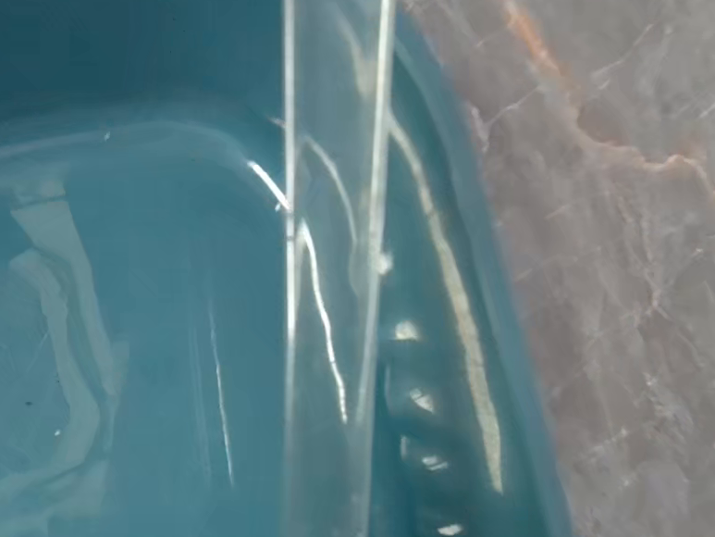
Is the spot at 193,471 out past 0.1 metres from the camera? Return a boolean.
true
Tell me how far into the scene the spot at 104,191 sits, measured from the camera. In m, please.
0.156 metres
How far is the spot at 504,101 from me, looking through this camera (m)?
0.200 metres
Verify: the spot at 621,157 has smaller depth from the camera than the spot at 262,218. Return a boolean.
false
